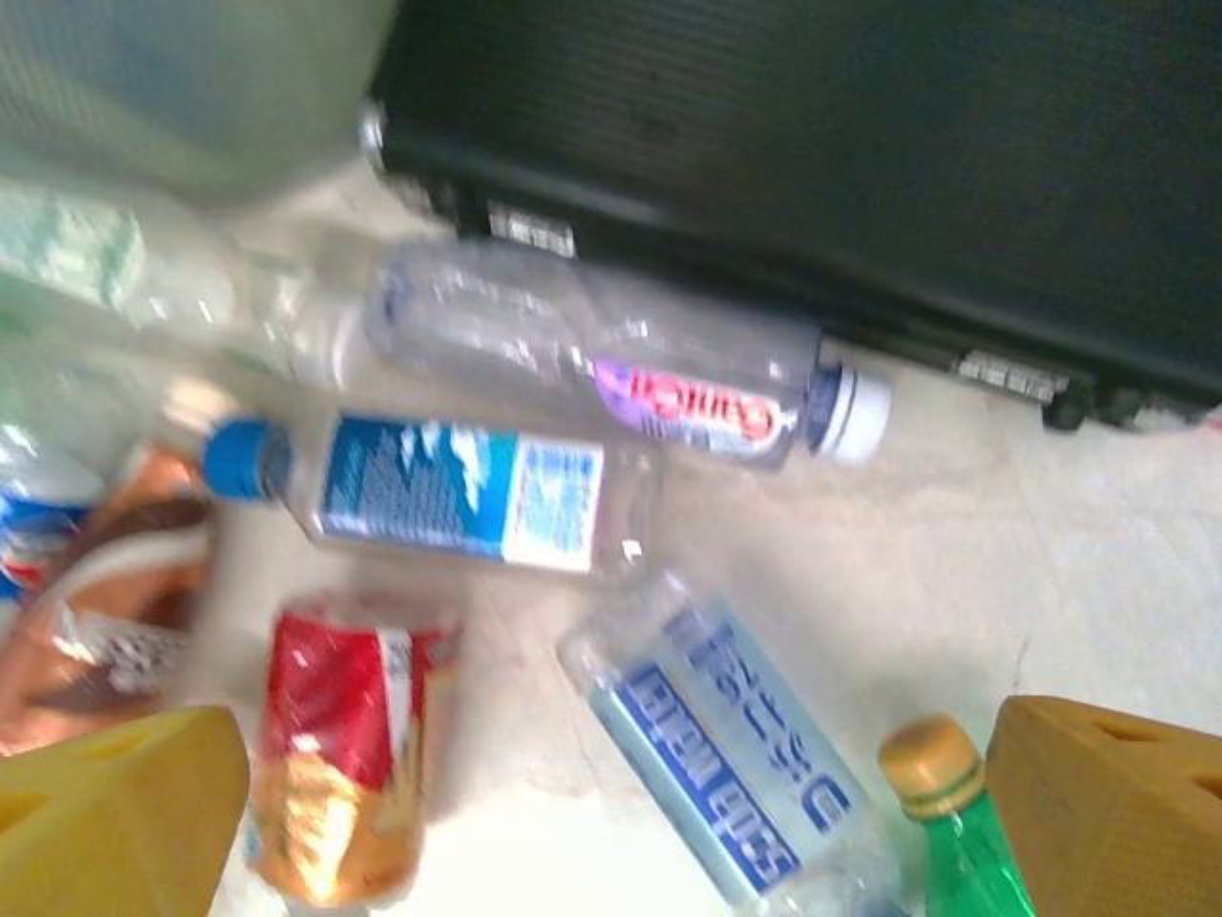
Should a person facing the camera turn right to look at the blue cap located at (x=243, y=453)?
[A] yes
[B] no
=> [A] yes
After a quarter turn counterclockwise, is the green bottle located at (x=930, y=763) above or below the blue cap located at (x=243, y=453)?
[A] below
[B] above
=> [B] above
Where would you grab the green bottle located at (x=930, y=763), its left or right side, to pull it out toward the nearest side edge of the image?
[A] right
[B] left
=> [A] right
If y counts upward from the bottom of the image, does min(y of the green bottle located at (x=930, y=763), y of the blue cap located at (x=243, y=453)) equal the y of the green bottle located at (x=930, y=763)?
[A] no
[B] yes
=> [B] yes
